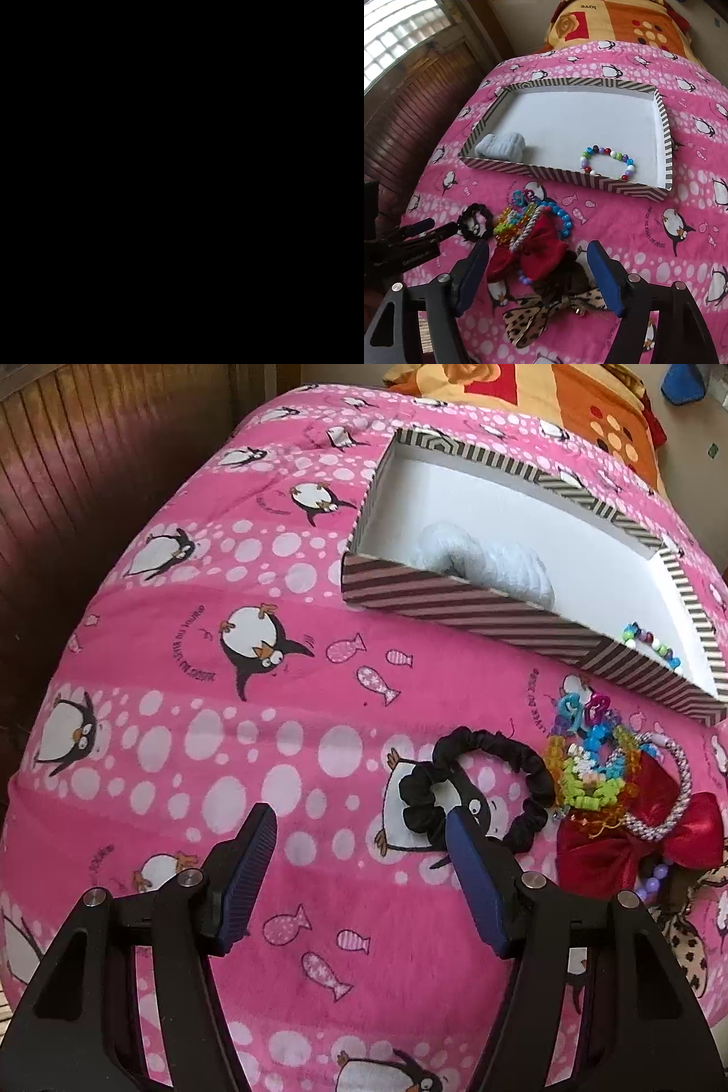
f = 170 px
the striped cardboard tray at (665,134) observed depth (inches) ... 8.0
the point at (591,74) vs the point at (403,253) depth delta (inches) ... 9.3
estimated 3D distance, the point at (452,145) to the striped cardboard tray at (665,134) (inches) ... 16.6
